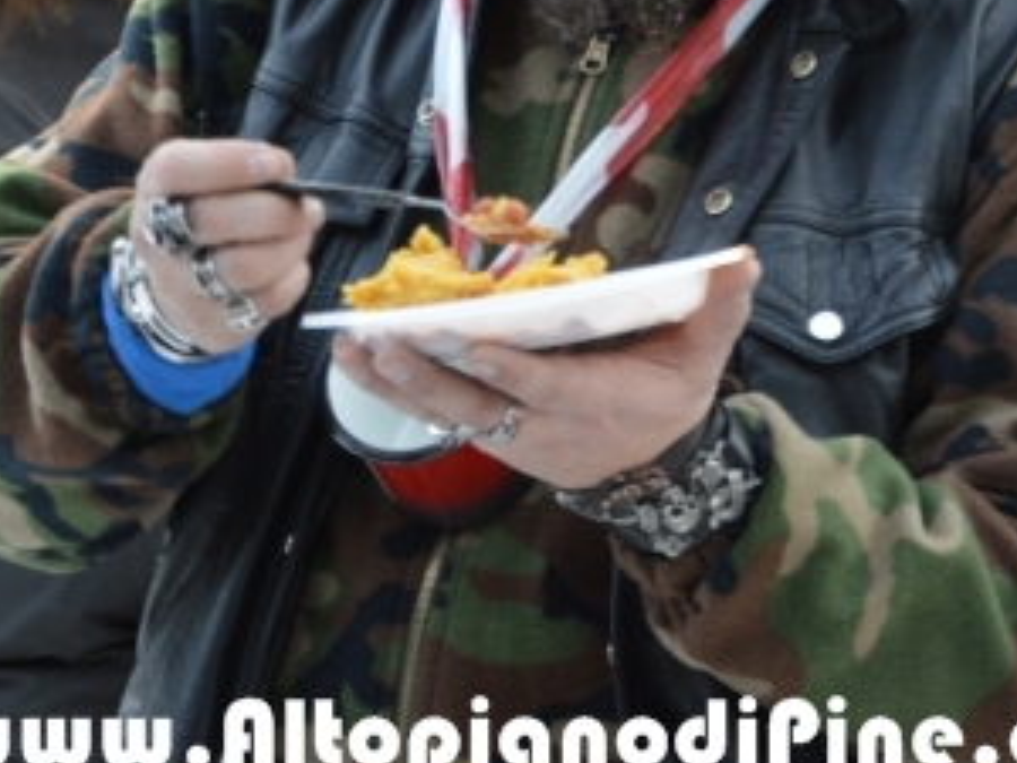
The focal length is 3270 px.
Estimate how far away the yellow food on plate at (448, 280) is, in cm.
208.8
